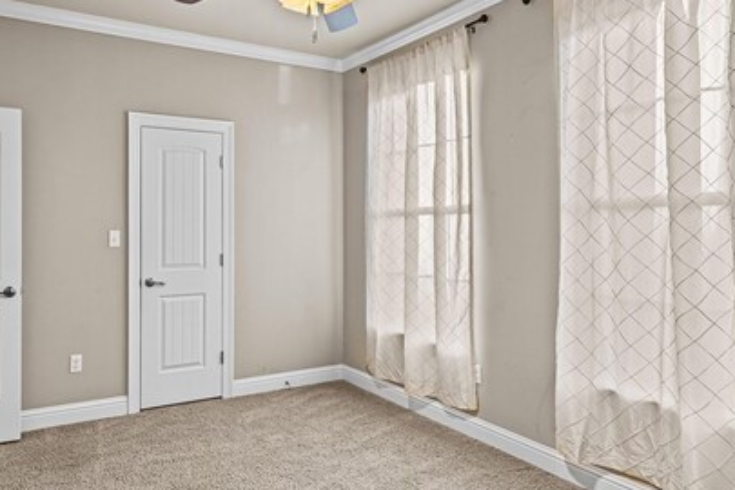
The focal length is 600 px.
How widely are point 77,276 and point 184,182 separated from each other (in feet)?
3.30

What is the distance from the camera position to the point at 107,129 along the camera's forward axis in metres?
3.92

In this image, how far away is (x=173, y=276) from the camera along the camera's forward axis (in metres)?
4.21

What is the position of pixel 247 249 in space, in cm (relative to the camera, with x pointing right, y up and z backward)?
(-95, -4, -462)

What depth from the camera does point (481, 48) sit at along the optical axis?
3.76 m

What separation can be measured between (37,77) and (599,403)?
150 inches

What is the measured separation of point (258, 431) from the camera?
3.83 metres

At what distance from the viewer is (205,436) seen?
145 inches

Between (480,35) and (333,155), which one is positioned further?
(333,155)

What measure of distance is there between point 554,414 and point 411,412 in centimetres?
117

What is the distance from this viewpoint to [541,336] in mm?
3443

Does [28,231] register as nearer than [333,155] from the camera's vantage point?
Yes

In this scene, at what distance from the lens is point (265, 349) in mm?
4732

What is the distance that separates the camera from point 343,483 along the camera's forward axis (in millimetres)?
3128

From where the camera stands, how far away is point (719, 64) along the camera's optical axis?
2.63 meters

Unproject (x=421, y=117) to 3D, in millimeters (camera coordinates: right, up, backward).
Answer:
(353, 874, -4166)

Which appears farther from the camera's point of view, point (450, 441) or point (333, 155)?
point (333, 155)

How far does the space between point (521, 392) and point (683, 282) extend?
1.16 metres

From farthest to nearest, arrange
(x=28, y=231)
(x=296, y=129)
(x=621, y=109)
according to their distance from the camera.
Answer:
(x=296, y=129)
(x=28, y=231)
(x=621, y=109)

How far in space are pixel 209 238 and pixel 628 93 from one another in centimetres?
285

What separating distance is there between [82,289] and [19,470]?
123cm

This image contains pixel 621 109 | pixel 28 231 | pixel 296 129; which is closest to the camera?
pixel 621 109

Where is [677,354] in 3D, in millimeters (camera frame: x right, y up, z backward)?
(1296, -466, -2746)
